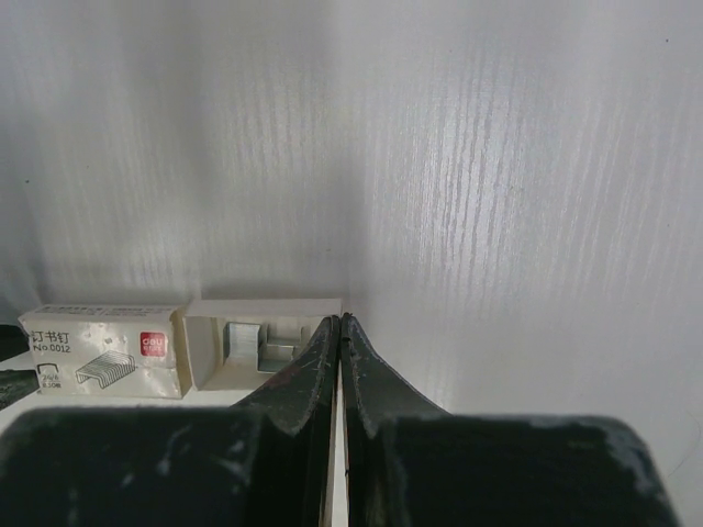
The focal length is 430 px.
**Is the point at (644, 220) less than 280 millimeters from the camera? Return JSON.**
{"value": true}

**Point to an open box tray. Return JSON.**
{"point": [264, 343]}

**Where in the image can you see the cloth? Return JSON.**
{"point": null}

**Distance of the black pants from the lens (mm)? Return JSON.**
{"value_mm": null}

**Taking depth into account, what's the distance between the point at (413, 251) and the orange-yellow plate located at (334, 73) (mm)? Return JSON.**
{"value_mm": null}

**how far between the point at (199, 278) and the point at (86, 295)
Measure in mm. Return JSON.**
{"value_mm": 44}

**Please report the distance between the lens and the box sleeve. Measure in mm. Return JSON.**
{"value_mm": 148}

